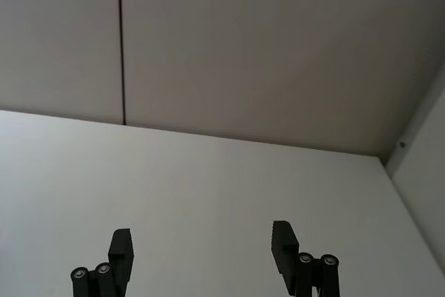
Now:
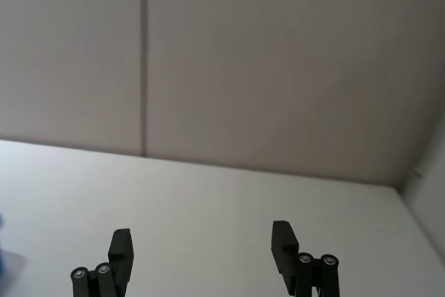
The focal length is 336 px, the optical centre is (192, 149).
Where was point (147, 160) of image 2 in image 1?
[127, 128]
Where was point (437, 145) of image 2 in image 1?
[423, 115]
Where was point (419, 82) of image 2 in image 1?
[409, 49]
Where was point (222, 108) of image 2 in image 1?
[204, 75]
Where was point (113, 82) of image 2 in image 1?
[89, 47]
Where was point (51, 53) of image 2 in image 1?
[21, 13]
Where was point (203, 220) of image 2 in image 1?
[183, 191]
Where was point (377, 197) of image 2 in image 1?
[360, 168]
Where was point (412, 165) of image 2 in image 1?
[397, 135]
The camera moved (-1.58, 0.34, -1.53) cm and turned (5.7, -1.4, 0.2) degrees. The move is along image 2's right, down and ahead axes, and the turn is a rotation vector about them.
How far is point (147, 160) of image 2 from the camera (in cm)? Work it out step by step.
Same point in image 1: (127, 128)
Lens distortion: small
Without the rotation = (127, 128) rotated by (-5.7, 1.4, -0.2) degrees = (136, 162)
Parallax in x = 136 - 147 = -11 px
Pixels from centre = 136 - 192 = -56 px
Depth = (focal length * move right - pixels from centre * move ahead) / parallax = (336 * (-1.58) - (-56) * (-1.53)) / (-11) = (-530.88 - 85.68) / (-11) = -616.56 / (-11) = 56.1 cm
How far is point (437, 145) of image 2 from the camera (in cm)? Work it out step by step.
Same point in image 1: (423, 115)
Lens distortion: small
Without the rotation = (423, 115) rotated by (-5.7, 1.4, -0.2) degrees = (434, 147)
Parallax in x = 434 - 437 = -3 px, too small to triangulate
Depth ≈ 45.0 cm
